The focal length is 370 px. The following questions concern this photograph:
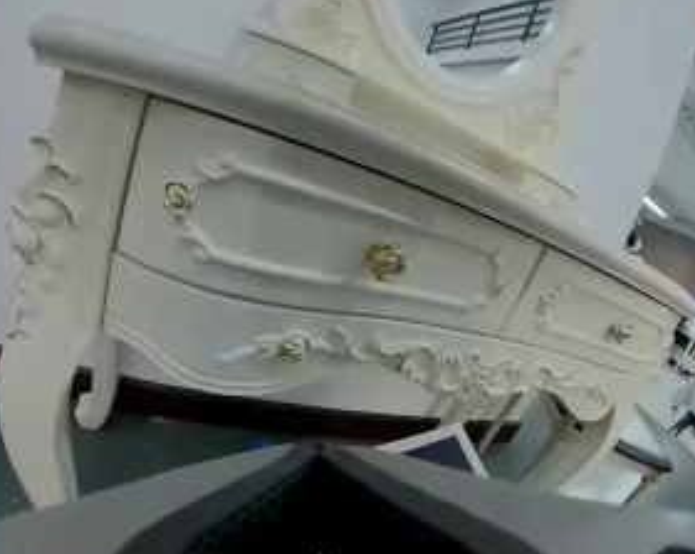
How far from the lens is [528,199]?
0.329 m

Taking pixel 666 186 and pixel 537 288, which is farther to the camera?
pixel 666 186

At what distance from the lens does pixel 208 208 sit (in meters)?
0.234

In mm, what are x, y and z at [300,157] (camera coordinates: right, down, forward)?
(-31, -79, 238)

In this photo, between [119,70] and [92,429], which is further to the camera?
[92,429]

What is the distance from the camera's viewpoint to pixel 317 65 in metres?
0.467

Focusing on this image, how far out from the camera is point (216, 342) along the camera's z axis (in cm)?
28.1

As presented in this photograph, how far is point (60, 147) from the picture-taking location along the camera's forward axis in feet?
0.647

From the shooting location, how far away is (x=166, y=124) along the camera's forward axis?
0.216 metres

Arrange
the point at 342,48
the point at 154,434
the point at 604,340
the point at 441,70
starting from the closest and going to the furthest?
the point at 604,340, the point at 342,48, the point at 441,70, the point at 154,434

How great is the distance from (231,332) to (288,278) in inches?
2.48

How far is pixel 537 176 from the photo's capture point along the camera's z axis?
26.13 inches

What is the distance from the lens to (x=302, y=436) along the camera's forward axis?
0.958 meters

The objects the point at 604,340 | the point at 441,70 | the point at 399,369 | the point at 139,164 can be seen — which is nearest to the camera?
the point at 139,164

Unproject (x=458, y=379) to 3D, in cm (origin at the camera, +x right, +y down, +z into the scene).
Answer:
(12.8, 11.8, 41.7)

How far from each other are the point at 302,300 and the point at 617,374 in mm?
523

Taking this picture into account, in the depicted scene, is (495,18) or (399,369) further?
(495,18)

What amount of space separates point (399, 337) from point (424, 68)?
514 millimetres

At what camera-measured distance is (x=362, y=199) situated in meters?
0.270

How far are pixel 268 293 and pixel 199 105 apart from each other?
0.141 metres

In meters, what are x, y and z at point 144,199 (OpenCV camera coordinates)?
(-0.139, -0.053, 0.233)

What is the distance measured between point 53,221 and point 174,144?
0.103 meters

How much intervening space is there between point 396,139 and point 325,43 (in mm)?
425
